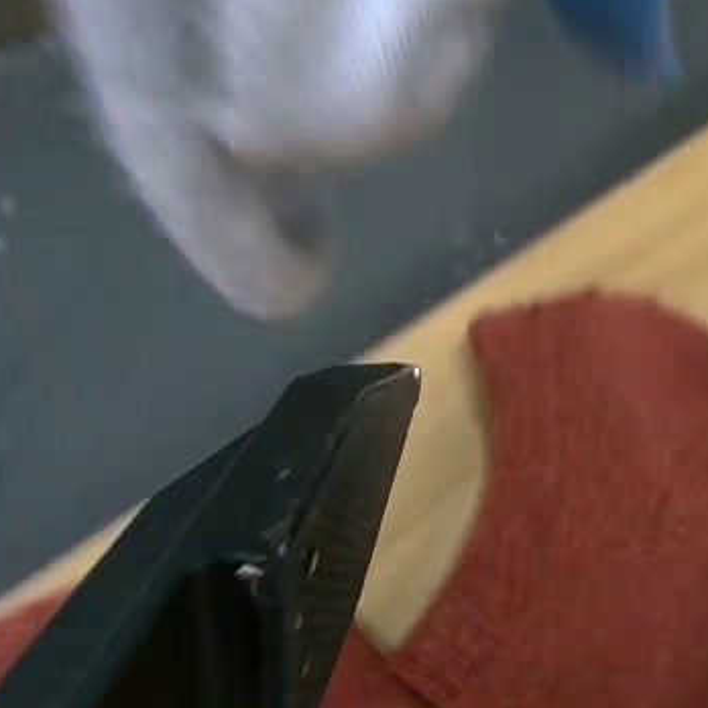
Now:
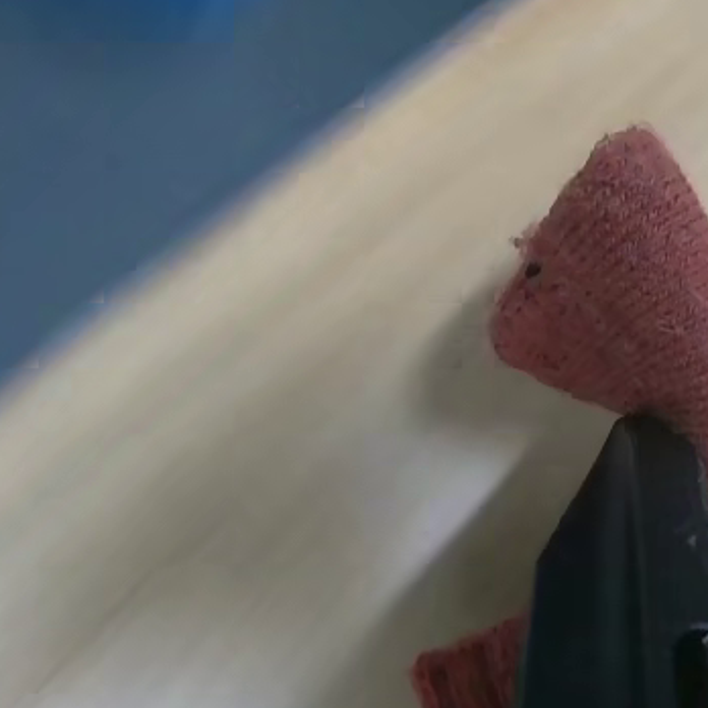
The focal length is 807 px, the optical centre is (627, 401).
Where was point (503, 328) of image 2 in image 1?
moved
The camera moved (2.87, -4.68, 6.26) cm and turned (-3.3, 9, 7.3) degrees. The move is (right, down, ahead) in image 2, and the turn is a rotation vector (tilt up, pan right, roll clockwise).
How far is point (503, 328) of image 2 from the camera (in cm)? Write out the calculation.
Same point in image 1: it moved, so can't triangulate
Estimated depth ≈ 9.3 cm
